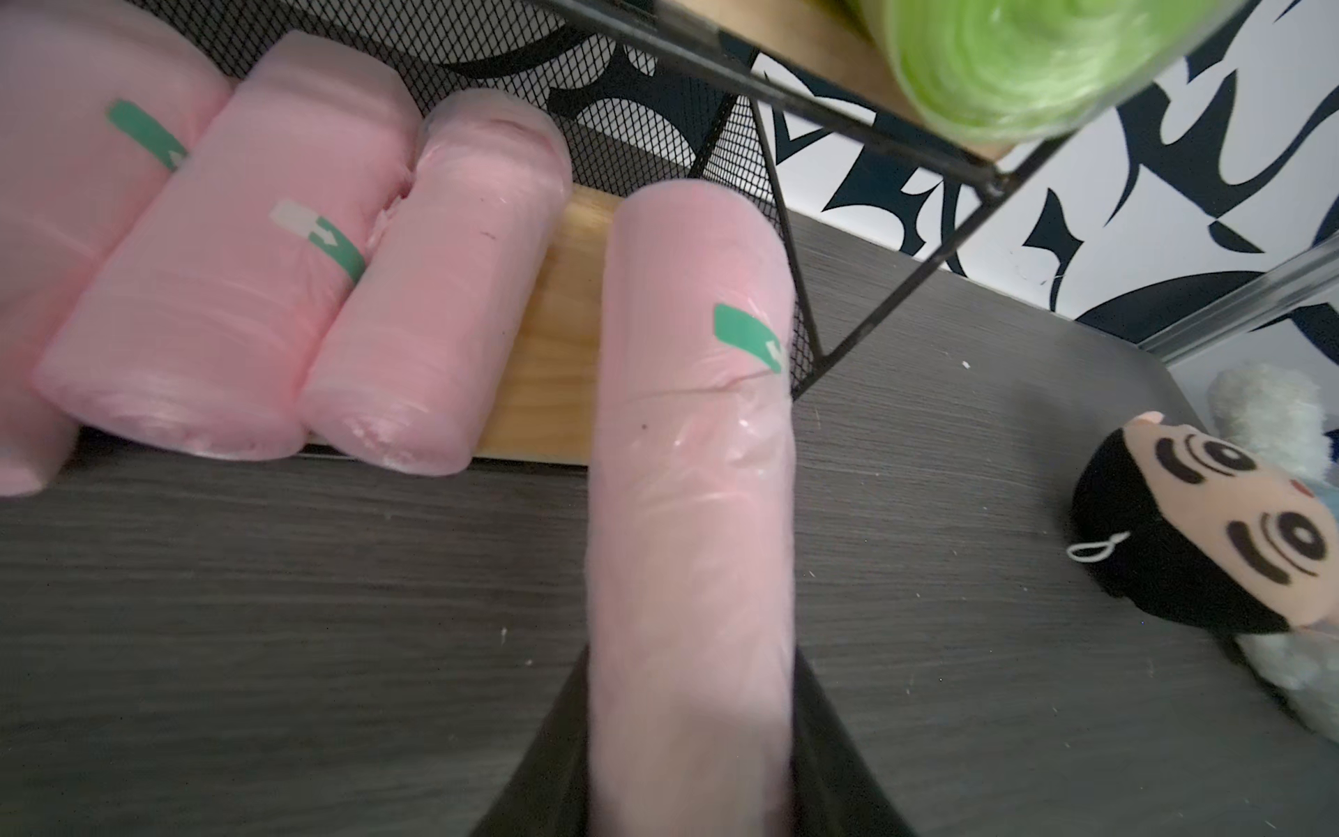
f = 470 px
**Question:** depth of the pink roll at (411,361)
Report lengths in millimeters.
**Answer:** 131

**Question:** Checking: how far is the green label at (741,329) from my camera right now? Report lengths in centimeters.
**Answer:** 8.8

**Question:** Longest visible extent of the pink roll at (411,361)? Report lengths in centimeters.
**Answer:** 14.0

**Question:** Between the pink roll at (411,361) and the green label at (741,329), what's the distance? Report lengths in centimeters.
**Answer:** 9.7

